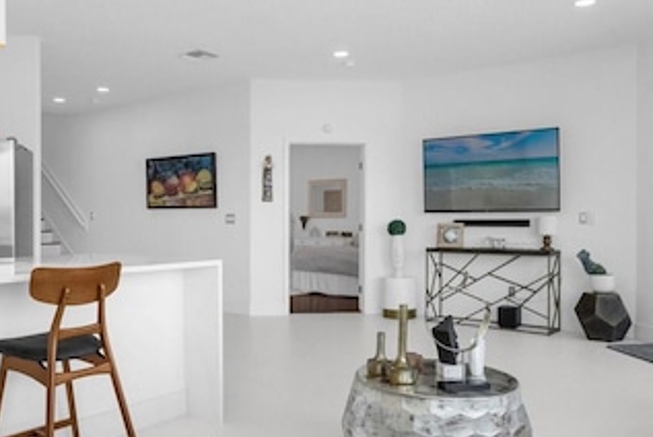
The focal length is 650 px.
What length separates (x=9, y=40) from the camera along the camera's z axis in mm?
5517

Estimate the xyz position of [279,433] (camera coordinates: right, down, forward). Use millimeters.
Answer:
(-262, 1162, 3451)

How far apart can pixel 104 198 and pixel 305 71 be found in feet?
12.7

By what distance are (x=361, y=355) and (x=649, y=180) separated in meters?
3.13

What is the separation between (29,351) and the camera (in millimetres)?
2555

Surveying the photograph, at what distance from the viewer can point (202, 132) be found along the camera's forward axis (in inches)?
317

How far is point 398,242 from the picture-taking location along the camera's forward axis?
7535mm

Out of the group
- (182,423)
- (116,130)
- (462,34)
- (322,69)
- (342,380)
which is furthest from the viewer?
(116,130)

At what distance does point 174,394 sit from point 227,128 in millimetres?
4635

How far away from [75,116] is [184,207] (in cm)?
288

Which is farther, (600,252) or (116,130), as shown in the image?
(116,130)

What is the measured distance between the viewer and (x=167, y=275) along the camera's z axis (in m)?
3.68

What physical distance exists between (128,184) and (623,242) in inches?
242

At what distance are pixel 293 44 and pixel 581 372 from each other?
372 centimetres

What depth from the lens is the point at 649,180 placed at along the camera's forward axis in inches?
244

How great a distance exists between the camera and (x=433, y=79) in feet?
25.0

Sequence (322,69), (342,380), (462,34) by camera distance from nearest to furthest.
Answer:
(342,380) < (462,34) < (322,69)

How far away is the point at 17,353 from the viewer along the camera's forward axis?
2.56 metres

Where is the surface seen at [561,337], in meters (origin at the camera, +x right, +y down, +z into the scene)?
(2.26, 1.16, 6.47)

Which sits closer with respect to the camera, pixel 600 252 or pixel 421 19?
pixel 421 19

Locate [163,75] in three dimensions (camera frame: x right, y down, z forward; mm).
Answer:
(-1853, -1616, 7220)

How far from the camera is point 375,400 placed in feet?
8.79

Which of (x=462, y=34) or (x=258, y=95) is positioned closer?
(x=462, y=34)
